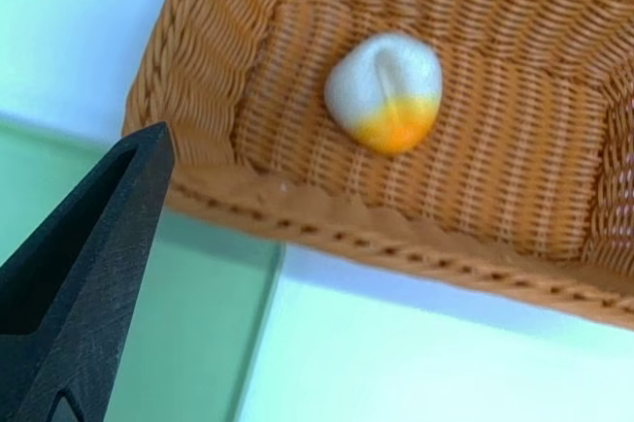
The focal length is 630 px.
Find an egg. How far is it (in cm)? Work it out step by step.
Position in the image: (385, 81)
Edge pixels: (348, 133), (432, 49)
Span in the image = √((432 − 348)² + (133 − 49)²) = 119 px
Real span ≈ 6.6 cm
Distance = focal length × real span ÷ span in the image = 630 × 6.6 ÷ 119 = 34.9 cm
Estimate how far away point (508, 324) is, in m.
0.372
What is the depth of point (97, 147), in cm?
36.1
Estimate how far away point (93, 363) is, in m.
0.083
